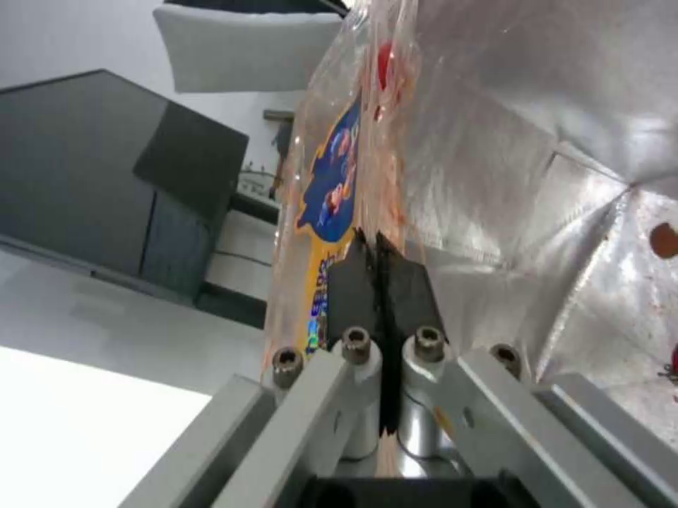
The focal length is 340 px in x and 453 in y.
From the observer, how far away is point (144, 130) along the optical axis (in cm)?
102.2

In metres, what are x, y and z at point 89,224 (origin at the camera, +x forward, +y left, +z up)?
(0.668, 0.493, 0.045)

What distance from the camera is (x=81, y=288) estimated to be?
0.792m

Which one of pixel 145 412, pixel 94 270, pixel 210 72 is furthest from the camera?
pixel 210 72

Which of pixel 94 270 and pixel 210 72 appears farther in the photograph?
pixel 210 72

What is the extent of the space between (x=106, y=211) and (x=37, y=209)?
112 millimetres

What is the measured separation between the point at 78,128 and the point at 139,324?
42.0 centimetres

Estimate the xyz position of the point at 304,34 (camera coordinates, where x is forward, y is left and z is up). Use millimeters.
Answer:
(1377, 147, 662)

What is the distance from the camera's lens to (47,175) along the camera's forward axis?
2.284 feet

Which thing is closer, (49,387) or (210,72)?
(49,387)

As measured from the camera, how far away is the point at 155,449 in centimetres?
78.7

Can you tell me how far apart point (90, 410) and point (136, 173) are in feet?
1.381

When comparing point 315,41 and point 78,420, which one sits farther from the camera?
point 315,41

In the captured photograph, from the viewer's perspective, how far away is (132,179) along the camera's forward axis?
2.722 ft

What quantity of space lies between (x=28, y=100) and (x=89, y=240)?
443mm

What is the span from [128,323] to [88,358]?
107mm

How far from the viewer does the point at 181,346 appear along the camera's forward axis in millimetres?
809

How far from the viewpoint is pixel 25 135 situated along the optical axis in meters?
0.747

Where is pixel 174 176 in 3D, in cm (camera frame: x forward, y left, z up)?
(92.3, 44.6, 15.7)

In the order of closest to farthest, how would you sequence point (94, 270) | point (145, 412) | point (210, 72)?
point (94, 270) → point (145, 412) → point (210, 72)

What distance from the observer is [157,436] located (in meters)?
0.783

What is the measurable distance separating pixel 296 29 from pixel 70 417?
117.2 centimetres

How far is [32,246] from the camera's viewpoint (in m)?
0.576
